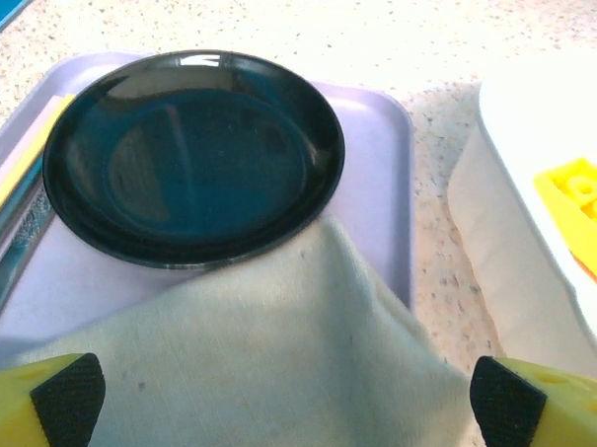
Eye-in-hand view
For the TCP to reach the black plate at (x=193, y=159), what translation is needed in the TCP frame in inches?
left: 2.0 in, up: 0.6 in, forward: 5.3 in
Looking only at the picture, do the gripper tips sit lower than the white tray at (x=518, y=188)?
yes
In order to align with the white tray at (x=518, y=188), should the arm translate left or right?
right
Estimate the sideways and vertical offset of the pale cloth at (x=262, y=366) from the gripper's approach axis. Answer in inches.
left: 0.4 in, down: 1.6 in
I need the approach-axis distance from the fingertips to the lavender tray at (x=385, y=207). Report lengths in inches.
about 4.7 in
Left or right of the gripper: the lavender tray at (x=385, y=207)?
right
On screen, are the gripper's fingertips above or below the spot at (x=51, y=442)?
above
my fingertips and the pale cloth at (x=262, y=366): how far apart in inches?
about 2.3 in
